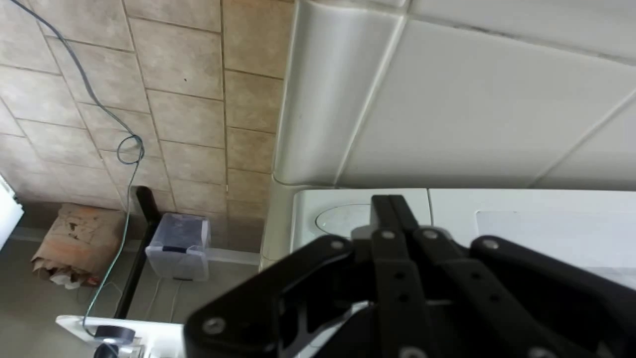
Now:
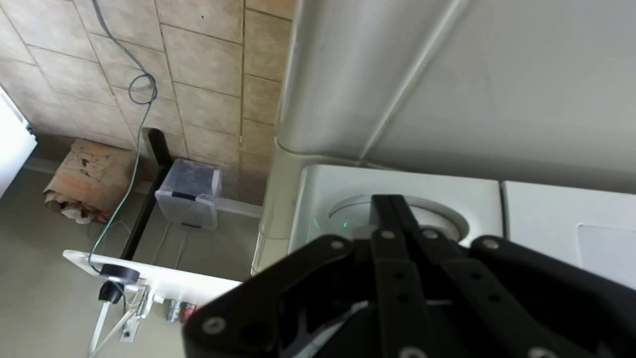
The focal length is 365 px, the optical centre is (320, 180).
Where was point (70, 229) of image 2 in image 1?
[59, 297]
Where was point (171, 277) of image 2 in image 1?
[167, 332]
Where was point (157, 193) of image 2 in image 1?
[147, 249]
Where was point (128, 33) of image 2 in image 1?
[115, 100]
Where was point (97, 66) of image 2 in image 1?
[85, 132]
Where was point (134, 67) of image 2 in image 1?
[121, 130]
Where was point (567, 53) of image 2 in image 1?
[446, 106]
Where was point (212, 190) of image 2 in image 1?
[202, 240]
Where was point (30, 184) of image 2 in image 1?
[15, 255]
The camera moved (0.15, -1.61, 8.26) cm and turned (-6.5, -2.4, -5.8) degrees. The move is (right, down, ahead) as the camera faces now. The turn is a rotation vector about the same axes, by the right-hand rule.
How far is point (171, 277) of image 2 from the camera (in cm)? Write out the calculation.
In image 1: (167, 332)
Lens distortion: small
With the camera's turn undone = (167, 332) rotated by (6.5, 2.4, 5.8) degrees = (178, 269)
Shift in y = 269 − 277 = -8 px, too small to triangulate
Depth by eye ≈ 169.5 cm
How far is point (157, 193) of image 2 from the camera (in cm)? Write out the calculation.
In image 1: (147, 249)
Lens distortion: small
With the camera's turn undone = (147, 249) rotated by (6.5, 2.4, 5.8) degrees = (163, 190)
Shift in x = 163 − 157 = 6 px, too small to triangulate
Depth by eye ≈ 207.8 cm
